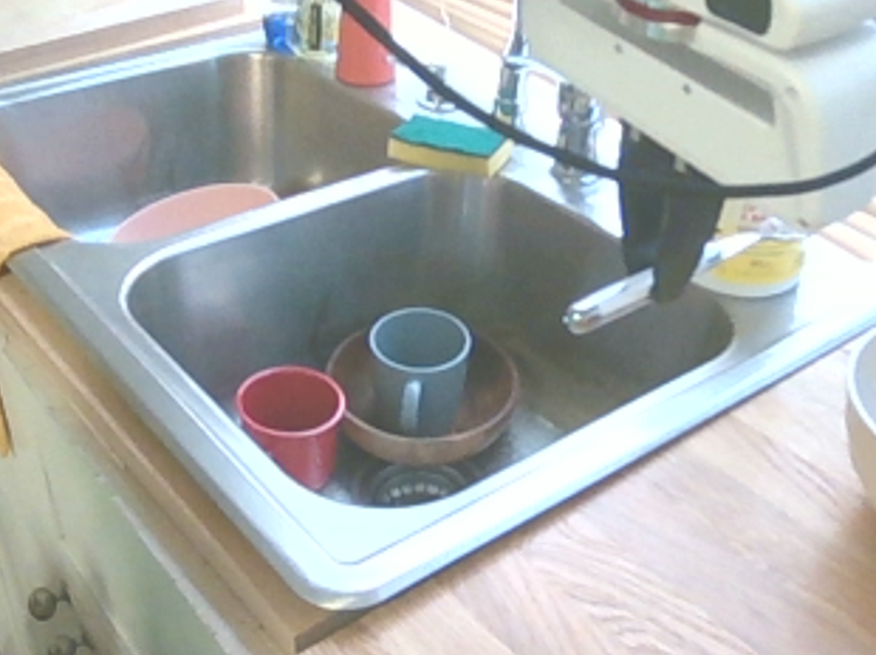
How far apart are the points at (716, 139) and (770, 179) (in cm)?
3.1
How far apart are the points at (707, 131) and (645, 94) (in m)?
0.040
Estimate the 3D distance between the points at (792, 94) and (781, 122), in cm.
1.7
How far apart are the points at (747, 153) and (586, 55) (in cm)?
10.6
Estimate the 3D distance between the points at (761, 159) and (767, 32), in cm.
6.2
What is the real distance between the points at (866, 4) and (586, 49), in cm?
15.3
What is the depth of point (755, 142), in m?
0.429
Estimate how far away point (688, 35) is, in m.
0.445
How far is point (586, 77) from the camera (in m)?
0.516
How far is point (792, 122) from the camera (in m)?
0.407
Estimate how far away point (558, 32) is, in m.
0.523
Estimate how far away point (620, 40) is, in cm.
48.2
